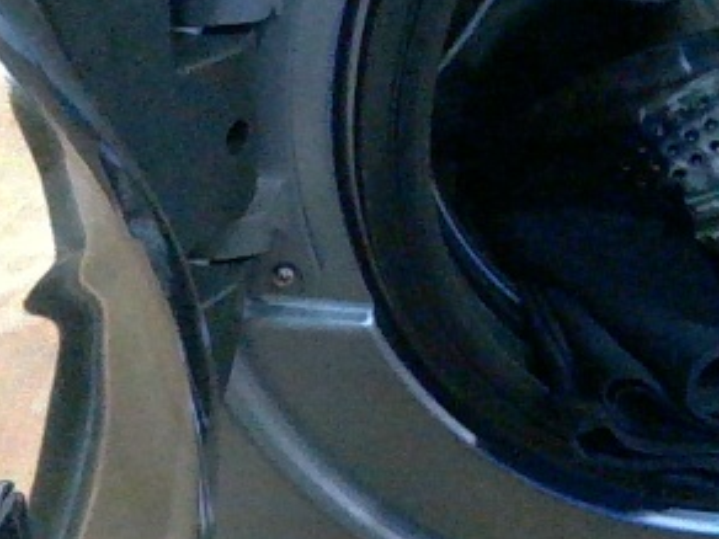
Input: What's the camera's distance to point (614,13), in millimeters?
Output: 780 mm
Input: What's the z-distance of point (602,303) from the camera, in millimeters?
Output: 441 mm
Input: Give me the range from the camera to point (195,72). Measure in millimeters.
Output: 284 mm
Input: Estimate depth: point (235,43). Measure in millimeters.
Output: 305 mm
Input: Compute the norm of the vector from point (235,43) to point (195,72). Measure in millimeters.
Output: 26 mm
